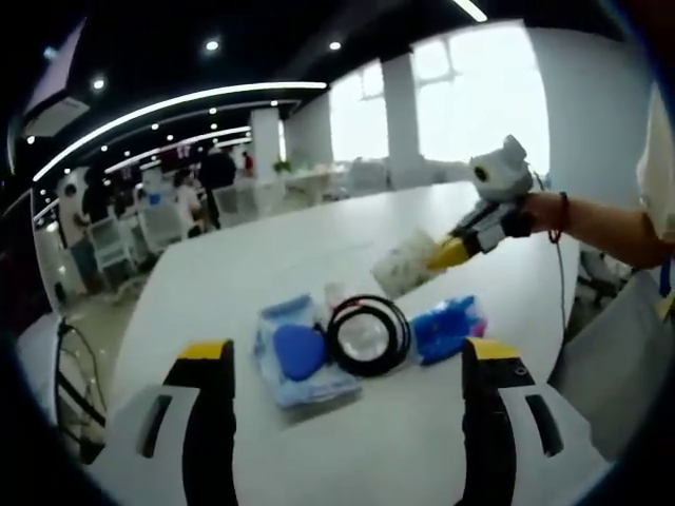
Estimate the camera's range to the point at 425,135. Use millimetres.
I'd estimate 2514 mm.
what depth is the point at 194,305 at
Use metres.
0.411 m from the camera.
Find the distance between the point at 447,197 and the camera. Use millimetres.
I'd estimate 1210 mm.
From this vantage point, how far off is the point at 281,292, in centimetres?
About 45.3 cm.
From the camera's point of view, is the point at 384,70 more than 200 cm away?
yep
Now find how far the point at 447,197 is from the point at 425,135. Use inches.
About 70.6 in.
